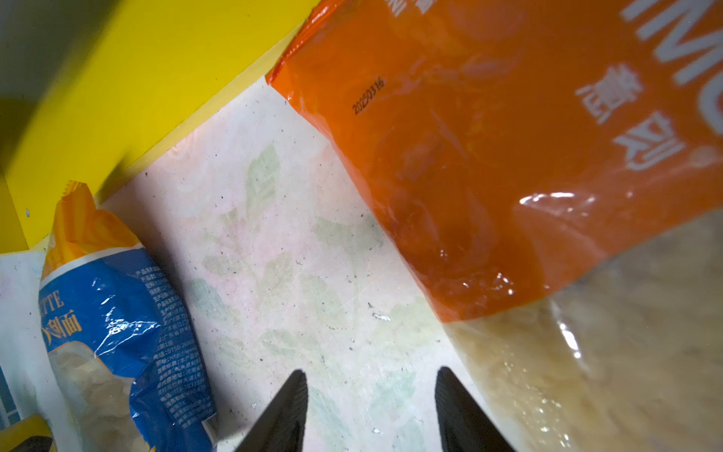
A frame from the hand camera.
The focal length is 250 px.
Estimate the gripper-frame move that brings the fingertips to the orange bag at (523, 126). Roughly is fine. Right 0.05m, up 0.08m, forward 0.02m
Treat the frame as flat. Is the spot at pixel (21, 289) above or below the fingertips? Above
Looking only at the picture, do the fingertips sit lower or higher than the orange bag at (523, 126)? Lower
